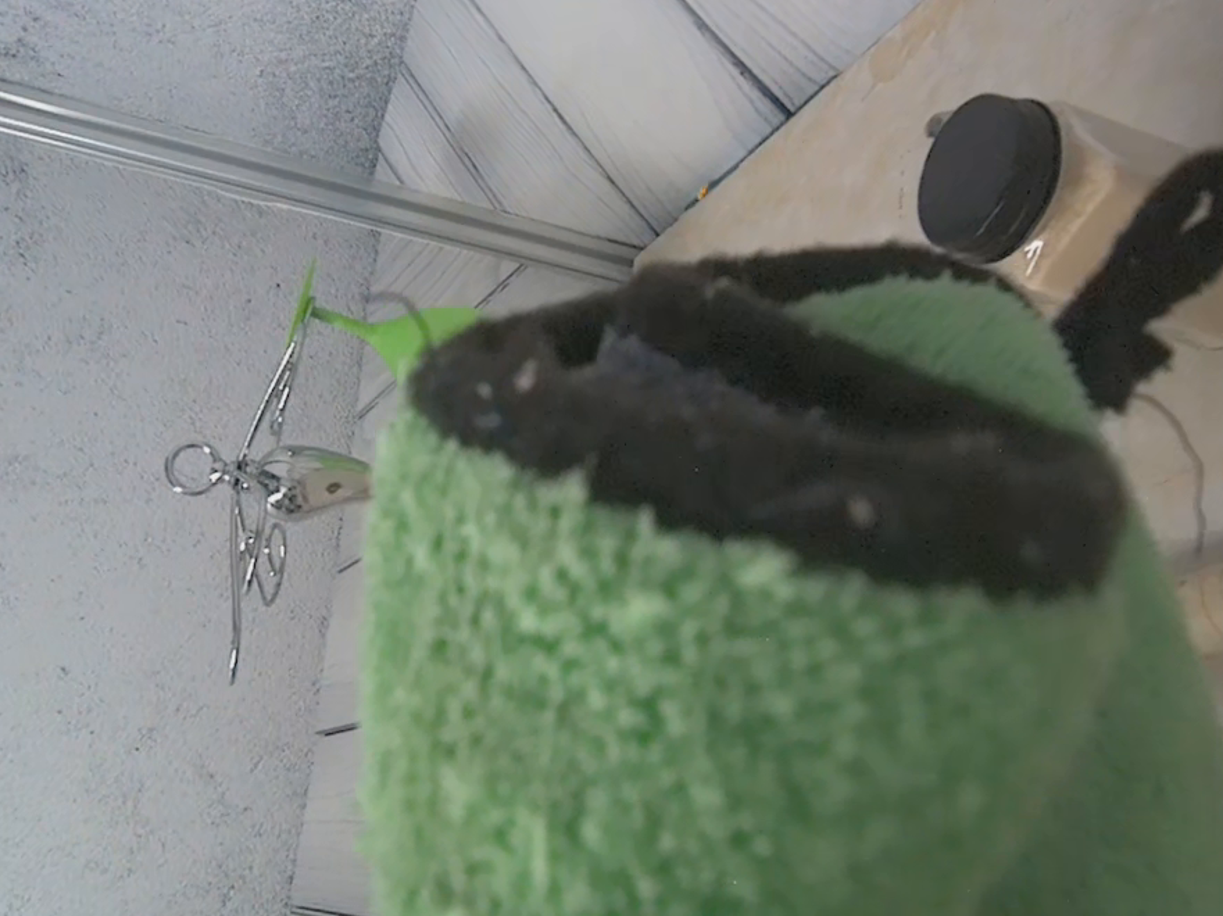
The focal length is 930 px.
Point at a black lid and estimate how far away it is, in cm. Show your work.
Pixel: (989, 171)
Endpoints: (925, 159), (1055, 194)
Span in pixels = sqrt((1055 - 925)**2 + (194 - 159)**2) = 135 px
True span ~ 3.8 cm
Depth = focal length * true span / span in pixels = 930 * 3.8 / 135 = 26.2 cm
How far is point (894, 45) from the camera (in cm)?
48.3
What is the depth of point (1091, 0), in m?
0.360
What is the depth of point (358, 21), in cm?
59.5
